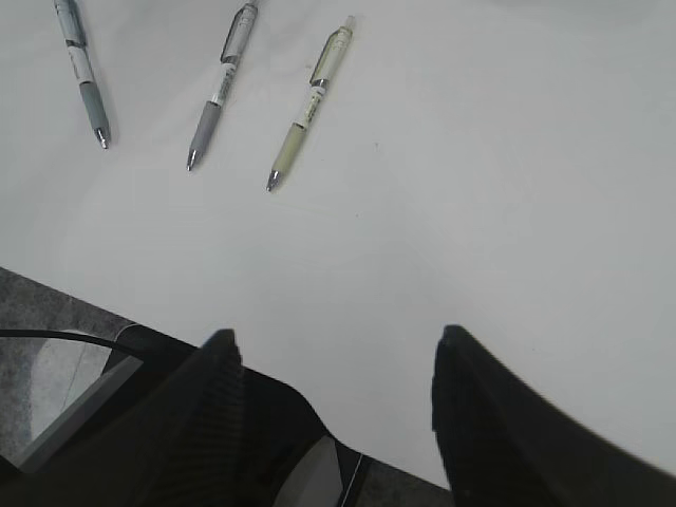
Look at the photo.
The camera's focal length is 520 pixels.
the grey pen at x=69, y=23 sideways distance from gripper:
0.207 m to the left
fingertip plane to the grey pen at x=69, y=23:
0.360 m
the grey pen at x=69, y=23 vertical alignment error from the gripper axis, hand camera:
0.053 m up
